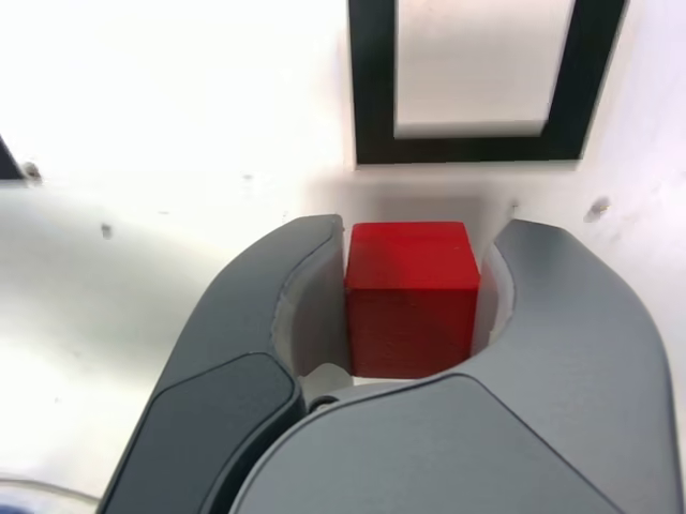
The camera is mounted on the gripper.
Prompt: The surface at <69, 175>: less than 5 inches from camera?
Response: No

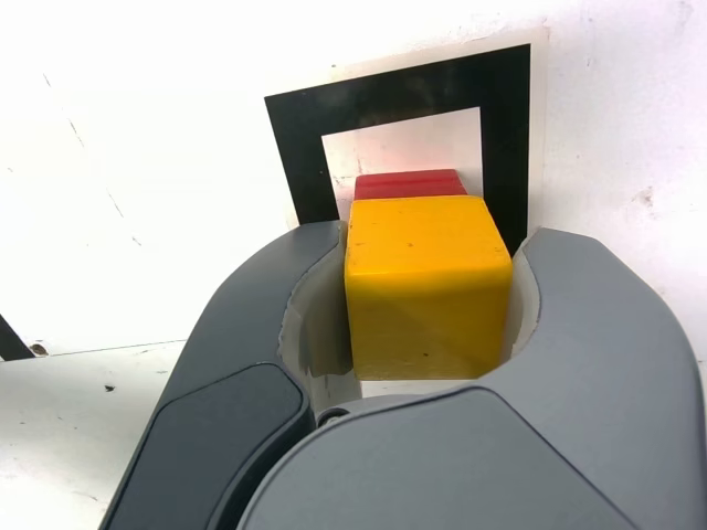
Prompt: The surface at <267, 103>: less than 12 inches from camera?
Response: Yes

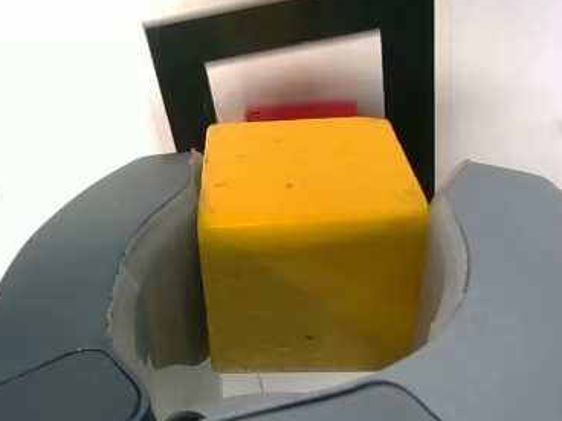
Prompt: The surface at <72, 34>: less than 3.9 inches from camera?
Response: No

